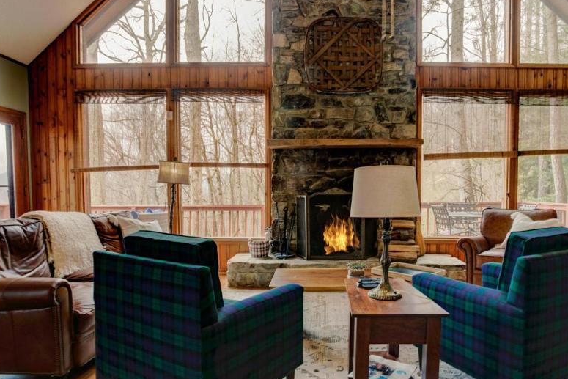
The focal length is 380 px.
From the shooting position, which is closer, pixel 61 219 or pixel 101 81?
pixel 61 219

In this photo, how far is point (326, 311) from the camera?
3.27 m

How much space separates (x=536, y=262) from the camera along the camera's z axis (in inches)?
59.2

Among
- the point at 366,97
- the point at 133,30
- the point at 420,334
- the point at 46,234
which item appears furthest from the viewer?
the point at 133,30

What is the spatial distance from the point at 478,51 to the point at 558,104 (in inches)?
49.0

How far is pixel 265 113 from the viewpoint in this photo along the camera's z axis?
4967mm

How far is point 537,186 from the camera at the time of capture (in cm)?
464

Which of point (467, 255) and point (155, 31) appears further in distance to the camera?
point (155, 31)

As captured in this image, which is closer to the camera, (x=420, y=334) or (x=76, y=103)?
(x=420, y=334)

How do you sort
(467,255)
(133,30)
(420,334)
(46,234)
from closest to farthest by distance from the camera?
(420,334), (46,234), (467,255), (133,30)

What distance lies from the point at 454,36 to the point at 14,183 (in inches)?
230

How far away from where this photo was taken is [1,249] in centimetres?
256

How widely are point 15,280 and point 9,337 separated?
30cm

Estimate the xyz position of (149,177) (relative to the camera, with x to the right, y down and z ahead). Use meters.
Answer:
(-1.75, -0.14, 5.16)

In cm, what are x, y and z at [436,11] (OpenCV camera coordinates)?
(199, -230, 487)

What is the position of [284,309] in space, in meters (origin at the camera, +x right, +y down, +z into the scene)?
(0.01, 0.58, 1.79)

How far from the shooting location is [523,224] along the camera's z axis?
353 cm

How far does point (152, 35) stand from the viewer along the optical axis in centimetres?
522

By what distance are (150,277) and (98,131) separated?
4343 millimetres

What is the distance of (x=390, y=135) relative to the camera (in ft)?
14.4

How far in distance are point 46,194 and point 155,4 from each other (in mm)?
2845

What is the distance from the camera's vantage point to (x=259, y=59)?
198 inches

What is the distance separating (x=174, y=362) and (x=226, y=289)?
2735mm
